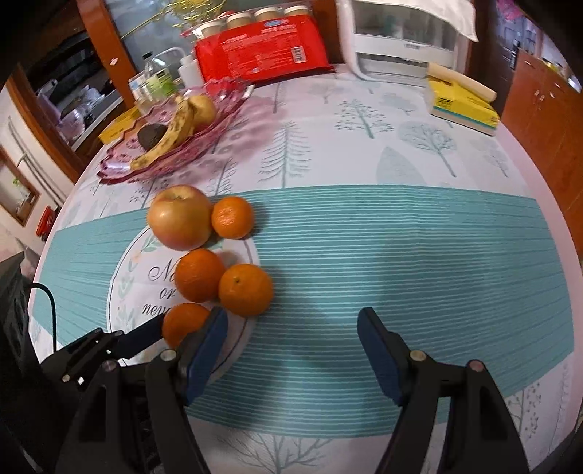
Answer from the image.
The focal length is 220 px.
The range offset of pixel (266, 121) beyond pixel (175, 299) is 11.9 cm.
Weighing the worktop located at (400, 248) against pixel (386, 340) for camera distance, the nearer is pixel (386, 340).
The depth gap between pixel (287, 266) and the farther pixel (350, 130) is 7.8 cm.
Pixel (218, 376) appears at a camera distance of 15.2 cm.
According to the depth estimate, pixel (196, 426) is 13.1 cm from the camera.
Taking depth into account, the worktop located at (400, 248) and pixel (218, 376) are 18.8 cm apart.
